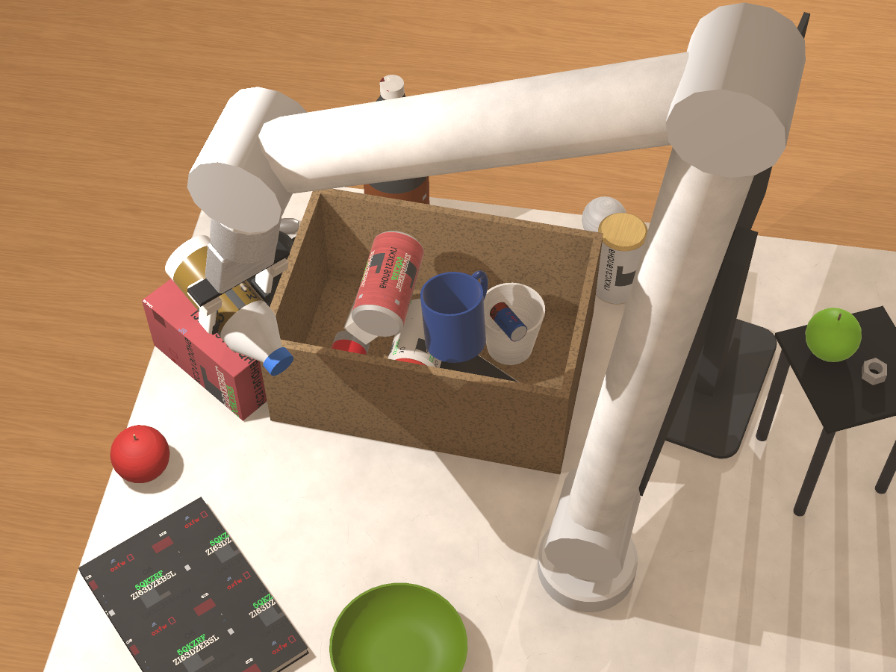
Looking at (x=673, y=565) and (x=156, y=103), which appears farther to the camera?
(x=156, y=103)

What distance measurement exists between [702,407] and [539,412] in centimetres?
26.7

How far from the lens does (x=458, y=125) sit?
1219mm

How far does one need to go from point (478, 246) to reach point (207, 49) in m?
1.673

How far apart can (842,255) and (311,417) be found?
2.570 ft

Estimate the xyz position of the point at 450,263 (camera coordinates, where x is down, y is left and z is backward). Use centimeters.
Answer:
(-9.7, -0.3, -198.9)

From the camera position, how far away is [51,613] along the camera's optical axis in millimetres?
2575

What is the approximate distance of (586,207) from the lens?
2.081 meters

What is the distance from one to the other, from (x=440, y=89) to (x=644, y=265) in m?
2.103

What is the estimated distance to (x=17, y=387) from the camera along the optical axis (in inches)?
112.51

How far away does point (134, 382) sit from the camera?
9.397ft

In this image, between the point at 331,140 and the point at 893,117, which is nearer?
the point at 331,140

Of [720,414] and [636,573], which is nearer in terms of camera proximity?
[636,573]

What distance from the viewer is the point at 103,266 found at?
3037 mm

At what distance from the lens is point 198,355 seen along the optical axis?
1.893m

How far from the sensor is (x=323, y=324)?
2.015m

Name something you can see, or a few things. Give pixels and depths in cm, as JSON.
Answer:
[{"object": "battery", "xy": [508, 322], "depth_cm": 188.2}]

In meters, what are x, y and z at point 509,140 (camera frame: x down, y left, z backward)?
(-0.158, -0.050, -1.203)
